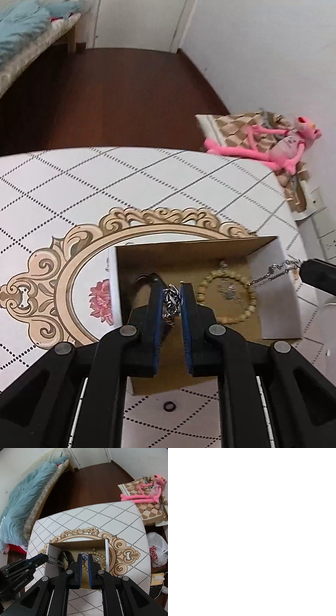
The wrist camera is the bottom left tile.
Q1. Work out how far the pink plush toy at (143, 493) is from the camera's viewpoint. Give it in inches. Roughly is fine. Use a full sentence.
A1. Along the camera's viewing axis, the pink plush toy at (143, 493) is 20 inches out.

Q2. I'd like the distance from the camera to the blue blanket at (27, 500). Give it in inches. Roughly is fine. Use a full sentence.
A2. As far as I can tell, the blue blanket at (27, 500) is 20 inches from the camera.

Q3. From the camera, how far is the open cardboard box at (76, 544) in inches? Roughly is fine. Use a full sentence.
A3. Seen from the camera, the open cardboard box at (76, 544) lies at a depth of 9 inches.

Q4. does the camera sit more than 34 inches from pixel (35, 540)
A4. Nope.

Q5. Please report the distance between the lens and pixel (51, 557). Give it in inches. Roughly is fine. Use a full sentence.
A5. Seen from the camera, pixel (51, 557) lies at a depth of 9 inches.

